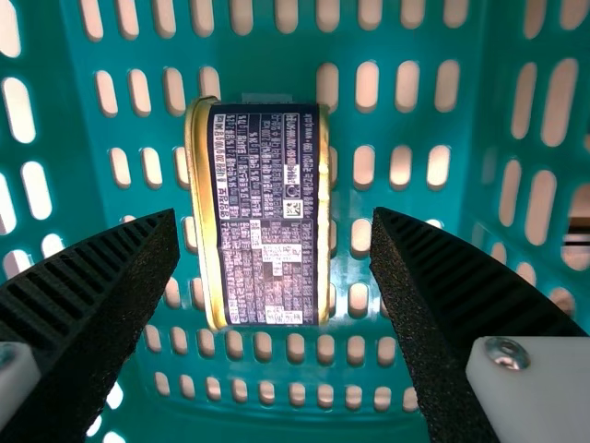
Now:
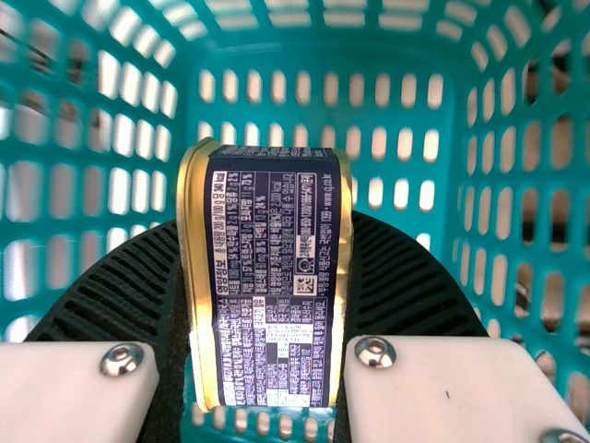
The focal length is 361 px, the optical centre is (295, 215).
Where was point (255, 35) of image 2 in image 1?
out of view
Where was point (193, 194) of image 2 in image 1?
moved
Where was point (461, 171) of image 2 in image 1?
[510, 35]
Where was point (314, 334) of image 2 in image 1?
moved
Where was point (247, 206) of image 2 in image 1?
moved
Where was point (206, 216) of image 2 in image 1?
moved
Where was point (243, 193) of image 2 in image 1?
moved
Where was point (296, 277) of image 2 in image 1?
moved
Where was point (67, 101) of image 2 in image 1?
out of view
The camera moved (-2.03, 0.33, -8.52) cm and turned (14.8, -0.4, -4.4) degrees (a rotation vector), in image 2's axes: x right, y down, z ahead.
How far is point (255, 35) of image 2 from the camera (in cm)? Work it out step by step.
Match in image 1: out of view, so can't triangulate
Depth ≈ 24.3 cm
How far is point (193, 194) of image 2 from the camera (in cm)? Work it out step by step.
Match in image 1: it moved, so can't triangulate
Depth ≈ 9.8 cm
